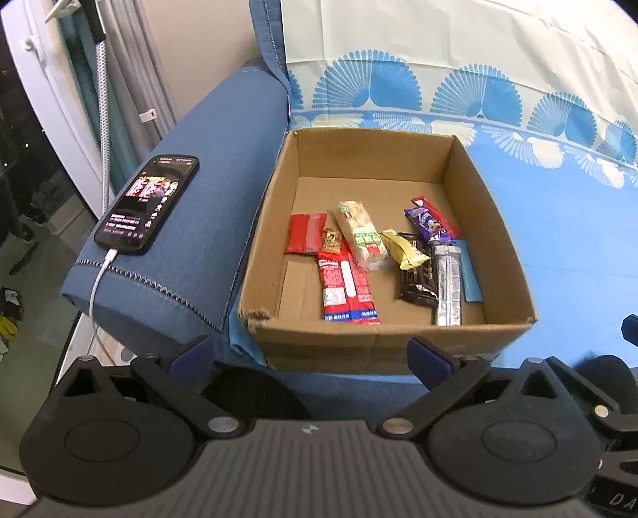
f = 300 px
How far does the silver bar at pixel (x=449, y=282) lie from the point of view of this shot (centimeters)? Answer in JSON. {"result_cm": 35.8}
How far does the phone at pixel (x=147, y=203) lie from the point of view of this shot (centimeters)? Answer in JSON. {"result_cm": 30.1}
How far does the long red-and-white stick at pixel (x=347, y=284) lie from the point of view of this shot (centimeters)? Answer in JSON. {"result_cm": 37.1}
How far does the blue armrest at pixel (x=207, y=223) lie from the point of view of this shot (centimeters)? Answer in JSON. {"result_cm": 33.4}
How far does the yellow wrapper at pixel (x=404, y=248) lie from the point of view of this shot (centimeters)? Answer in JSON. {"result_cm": 35.0}
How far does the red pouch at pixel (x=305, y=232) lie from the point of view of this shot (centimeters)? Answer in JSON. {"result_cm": 42.5}
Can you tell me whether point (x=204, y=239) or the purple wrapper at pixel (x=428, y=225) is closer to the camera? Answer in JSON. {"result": "point (x=204, y=239)"}
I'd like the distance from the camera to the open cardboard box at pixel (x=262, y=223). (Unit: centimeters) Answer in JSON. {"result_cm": 32.8}
